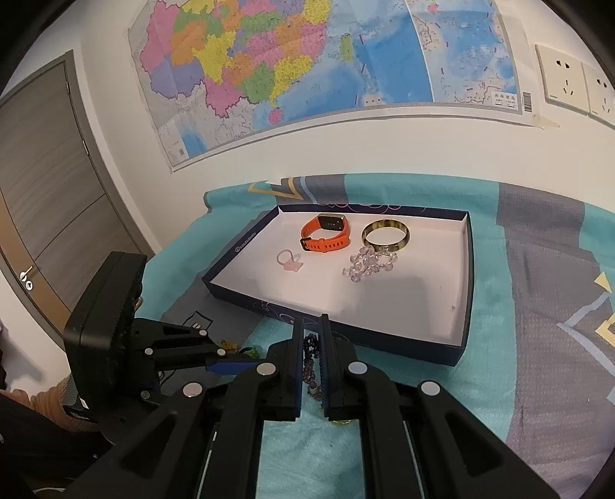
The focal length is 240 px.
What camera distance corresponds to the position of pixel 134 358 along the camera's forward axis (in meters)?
0.132

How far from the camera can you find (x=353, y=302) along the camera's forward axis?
0.746ft

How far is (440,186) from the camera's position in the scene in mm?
294

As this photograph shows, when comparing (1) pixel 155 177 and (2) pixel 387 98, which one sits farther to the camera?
(1) pixel 155 177

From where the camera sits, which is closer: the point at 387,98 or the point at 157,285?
the point at 387,98

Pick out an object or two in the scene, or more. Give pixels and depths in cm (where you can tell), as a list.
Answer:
- orange watch [327,234]
- wall map [308,77]: 29.0 cm
- box lid [467,292]: 17.2 cm
- purple beaded bracelet [310,359]
- bangle [385,234]

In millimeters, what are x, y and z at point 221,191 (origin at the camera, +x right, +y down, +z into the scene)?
(-227, -194, 567)

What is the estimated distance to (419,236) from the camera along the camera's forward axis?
26.9 cm

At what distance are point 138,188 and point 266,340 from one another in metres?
1.204

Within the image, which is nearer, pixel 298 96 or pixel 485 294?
pixel 485 294

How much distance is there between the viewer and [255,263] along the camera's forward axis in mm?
329

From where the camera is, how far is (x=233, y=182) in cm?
55.1

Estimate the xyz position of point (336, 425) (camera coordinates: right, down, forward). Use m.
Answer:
(0.020, 0.117, 0.143)

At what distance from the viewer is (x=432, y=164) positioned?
295 mm

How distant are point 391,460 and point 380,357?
14.5 cm

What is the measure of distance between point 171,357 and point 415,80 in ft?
1.376

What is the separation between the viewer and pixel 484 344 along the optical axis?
147mm

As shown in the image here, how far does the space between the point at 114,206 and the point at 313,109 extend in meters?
1.336
